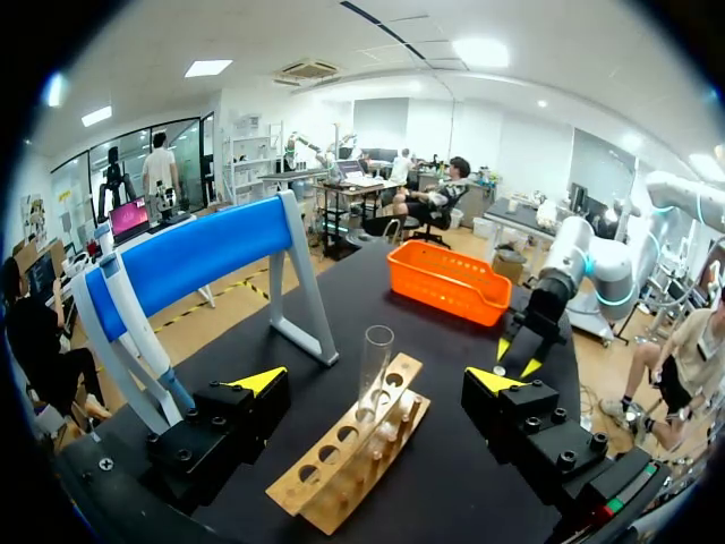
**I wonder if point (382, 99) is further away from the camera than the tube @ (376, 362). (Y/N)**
Y

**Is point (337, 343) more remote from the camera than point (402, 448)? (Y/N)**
Y

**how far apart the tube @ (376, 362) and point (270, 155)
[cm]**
513.8 centimeters

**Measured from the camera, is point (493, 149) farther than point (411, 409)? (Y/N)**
Y

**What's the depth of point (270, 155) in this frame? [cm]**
405.5 centimeters

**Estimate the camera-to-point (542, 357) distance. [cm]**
33.1 centimeters

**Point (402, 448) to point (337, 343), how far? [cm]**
22.5 centimeters

